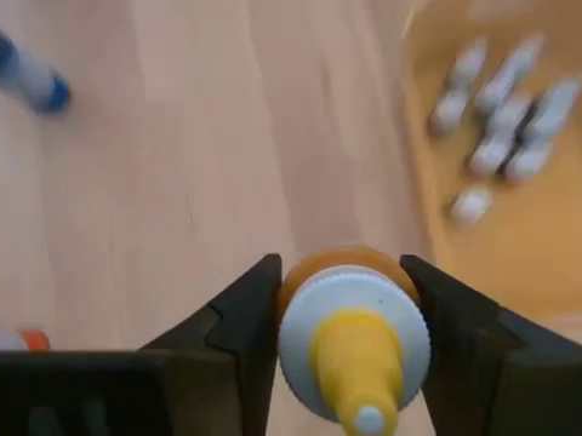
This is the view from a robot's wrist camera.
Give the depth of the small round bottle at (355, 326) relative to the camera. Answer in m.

0.067

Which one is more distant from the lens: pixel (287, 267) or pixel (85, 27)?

pixel (85, 27)

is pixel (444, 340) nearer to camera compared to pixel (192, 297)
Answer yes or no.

Yes

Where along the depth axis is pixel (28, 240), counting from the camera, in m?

0.306

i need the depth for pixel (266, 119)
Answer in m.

0.303

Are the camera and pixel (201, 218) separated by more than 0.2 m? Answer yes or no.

Yes

